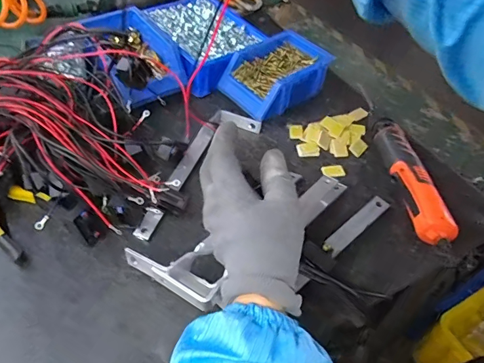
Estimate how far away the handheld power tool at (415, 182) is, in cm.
56.3
